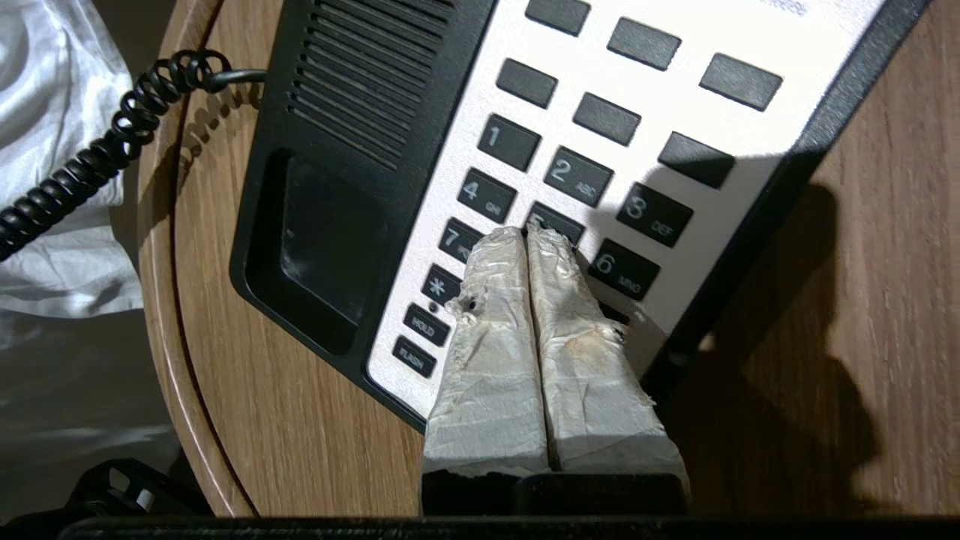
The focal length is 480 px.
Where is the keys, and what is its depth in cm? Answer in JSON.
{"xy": [579, 175], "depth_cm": 11.1}
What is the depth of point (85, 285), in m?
0.38
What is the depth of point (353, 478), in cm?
19.9
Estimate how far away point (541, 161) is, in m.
0.11
